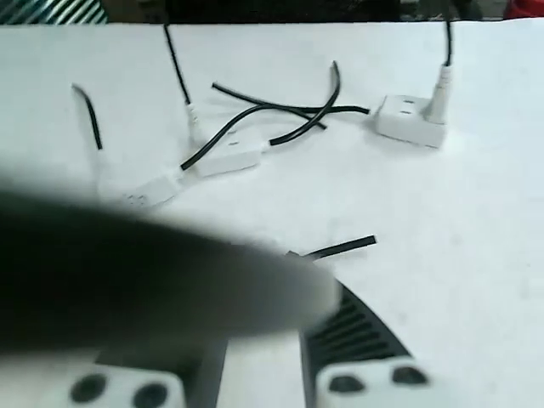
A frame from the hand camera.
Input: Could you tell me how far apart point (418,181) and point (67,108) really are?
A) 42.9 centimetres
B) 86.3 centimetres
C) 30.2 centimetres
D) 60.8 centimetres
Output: C
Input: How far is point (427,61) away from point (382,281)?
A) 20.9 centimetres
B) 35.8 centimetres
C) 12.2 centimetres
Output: A
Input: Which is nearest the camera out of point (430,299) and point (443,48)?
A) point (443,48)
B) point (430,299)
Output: B
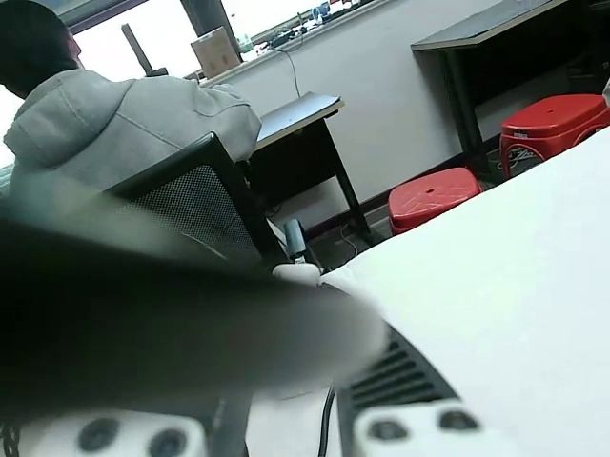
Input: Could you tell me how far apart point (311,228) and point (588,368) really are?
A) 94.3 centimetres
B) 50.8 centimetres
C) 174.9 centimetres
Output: C
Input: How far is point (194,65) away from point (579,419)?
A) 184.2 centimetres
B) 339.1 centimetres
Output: A
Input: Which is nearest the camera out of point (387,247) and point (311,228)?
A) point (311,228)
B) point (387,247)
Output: B
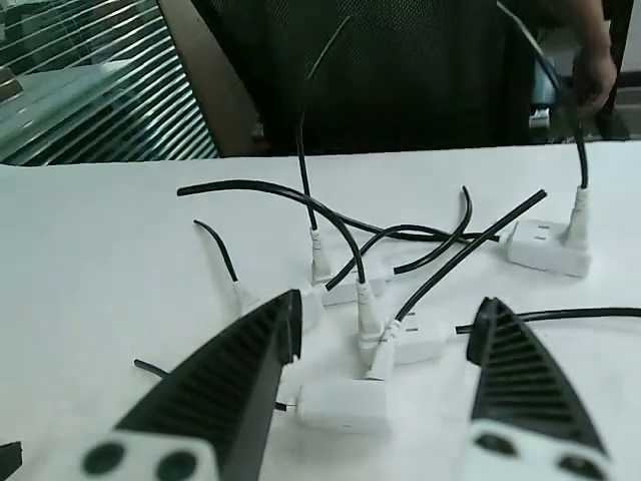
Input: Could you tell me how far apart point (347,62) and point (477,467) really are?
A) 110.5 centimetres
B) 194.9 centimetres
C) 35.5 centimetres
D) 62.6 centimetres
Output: D
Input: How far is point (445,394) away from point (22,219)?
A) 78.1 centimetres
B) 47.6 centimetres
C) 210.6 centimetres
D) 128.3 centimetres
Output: B
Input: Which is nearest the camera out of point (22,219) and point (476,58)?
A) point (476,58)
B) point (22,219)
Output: B
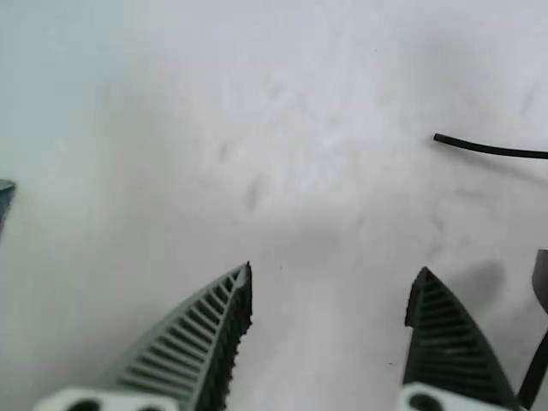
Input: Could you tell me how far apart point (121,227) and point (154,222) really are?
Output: 1.7 centimetres
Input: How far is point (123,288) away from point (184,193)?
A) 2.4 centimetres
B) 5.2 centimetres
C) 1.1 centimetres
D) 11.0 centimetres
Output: B
